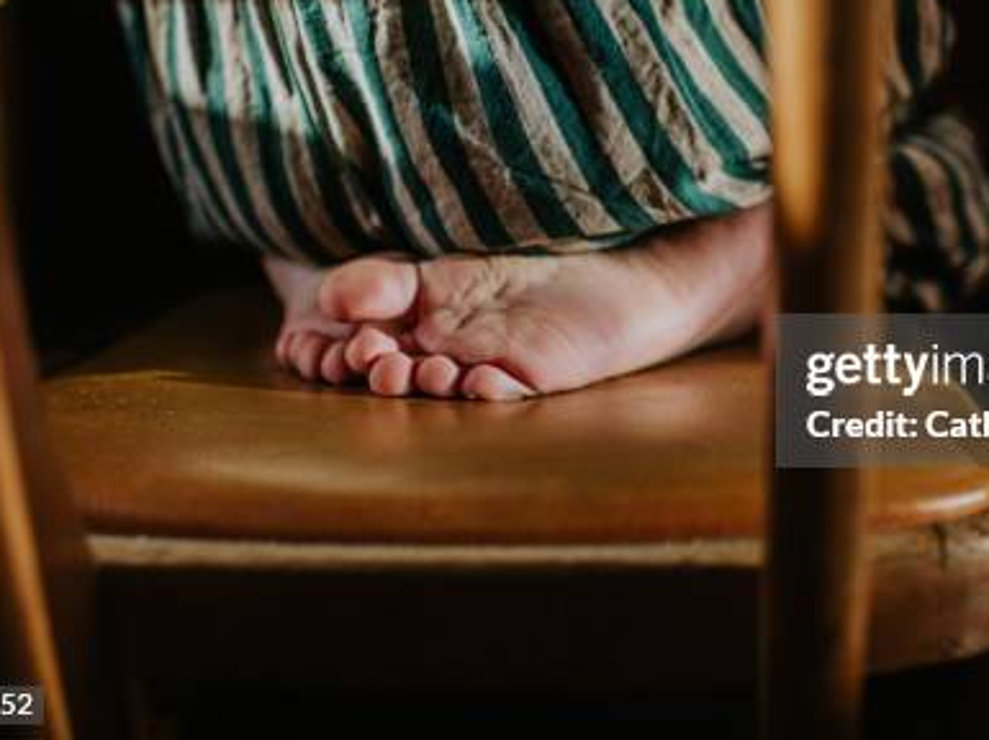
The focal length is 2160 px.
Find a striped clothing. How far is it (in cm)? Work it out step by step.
Pixel: (522, 119)
Opposite edges: (145, 96), (977, 158)
Size in pixels = sqrt((977 - 145)^2 + (158 - 96)^2) = 834 px
Real size ≈ 30.0 cm
Distance from the camera = focal length * real size / size in pixels = 2160 * 30.0 / 834 = 77.7 cm
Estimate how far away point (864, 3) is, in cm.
55.4
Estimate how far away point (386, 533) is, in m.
0.661
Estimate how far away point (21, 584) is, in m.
0.608
